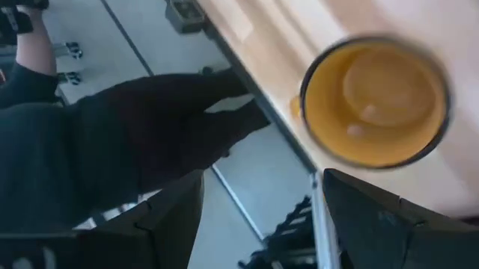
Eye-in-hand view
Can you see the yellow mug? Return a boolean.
True
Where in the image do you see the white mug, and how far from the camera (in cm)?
This photo doesn't show any white mug.
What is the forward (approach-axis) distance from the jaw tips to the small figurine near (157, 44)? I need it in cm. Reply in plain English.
I can't spot any small figurine.
